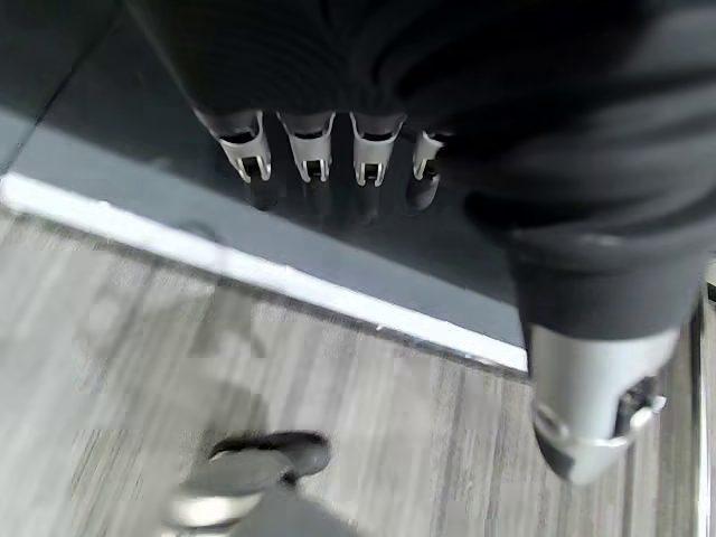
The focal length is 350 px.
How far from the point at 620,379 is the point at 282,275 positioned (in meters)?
0.463

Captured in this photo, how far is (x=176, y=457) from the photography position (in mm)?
538

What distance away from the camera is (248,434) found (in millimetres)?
572

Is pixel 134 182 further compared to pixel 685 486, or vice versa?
pixel 685 486

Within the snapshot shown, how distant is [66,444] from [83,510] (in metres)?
0.095

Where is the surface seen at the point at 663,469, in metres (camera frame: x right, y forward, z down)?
(0.740, 0.865, 0.449)

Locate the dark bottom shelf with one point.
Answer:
(134, 169)

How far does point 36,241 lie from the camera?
549mm

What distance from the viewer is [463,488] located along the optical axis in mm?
661

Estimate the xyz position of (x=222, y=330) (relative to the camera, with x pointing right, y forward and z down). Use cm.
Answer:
(-24.4, 59.5, 7.1)

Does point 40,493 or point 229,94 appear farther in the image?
point 40,493

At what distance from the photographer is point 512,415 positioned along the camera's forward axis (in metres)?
0.733

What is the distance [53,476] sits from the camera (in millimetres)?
491

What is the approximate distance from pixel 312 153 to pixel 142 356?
553 millimetres

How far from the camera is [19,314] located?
0.522m

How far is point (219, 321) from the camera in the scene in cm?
59.8

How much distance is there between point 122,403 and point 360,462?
391 millimetres

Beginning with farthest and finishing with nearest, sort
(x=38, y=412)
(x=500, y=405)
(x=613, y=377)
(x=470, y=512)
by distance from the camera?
(x=500, y=405)
(x=470, y=512)
(x=38, y=412)
(x=613, y=377)
